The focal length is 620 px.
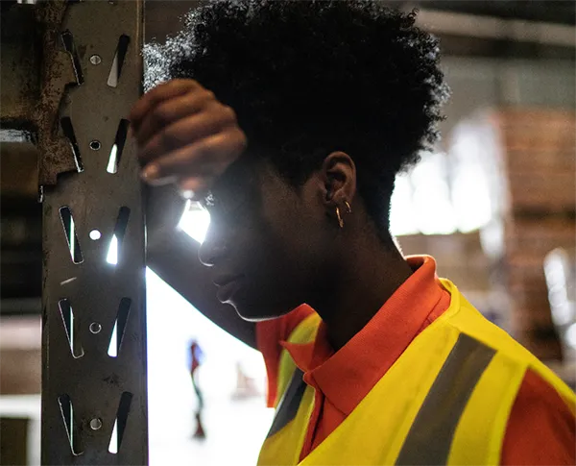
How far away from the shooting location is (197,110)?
713mm

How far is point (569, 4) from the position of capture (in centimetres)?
473

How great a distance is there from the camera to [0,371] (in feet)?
12.9

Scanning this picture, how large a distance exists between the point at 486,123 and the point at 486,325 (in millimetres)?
3709

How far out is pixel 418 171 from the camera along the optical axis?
580 centimetres

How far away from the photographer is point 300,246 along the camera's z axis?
3.23 feet

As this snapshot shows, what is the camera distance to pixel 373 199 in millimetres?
1078

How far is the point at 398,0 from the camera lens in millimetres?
4203

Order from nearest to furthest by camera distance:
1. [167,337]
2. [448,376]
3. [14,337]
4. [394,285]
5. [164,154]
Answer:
[164,154] < [448,376] < [394,285] < [14,337] < [167,337]

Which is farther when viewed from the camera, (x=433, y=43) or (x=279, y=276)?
(x=433, y=43)

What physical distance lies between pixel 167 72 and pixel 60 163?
457mm

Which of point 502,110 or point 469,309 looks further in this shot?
point 502,110

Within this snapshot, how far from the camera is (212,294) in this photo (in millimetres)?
1361

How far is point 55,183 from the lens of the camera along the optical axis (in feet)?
2.36

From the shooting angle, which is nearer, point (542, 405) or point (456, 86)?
point (542, 405)

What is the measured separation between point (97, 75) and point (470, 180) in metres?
4.62

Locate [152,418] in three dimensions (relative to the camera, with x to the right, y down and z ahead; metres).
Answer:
(-1.30, 1.78, 5.98)

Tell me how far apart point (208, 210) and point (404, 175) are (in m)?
0.42

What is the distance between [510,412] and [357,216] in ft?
1.33

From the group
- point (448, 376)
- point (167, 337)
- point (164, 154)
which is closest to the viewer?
point (164, 154)

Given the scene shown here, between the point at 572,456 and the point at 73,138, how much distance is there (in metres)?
0.71

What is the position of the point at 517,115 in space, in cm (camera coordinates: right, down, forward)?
(158, -81, 429)

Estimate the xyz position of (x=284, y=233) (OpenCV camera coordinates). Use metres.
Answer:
(-0.01, 0.00, 0.98)
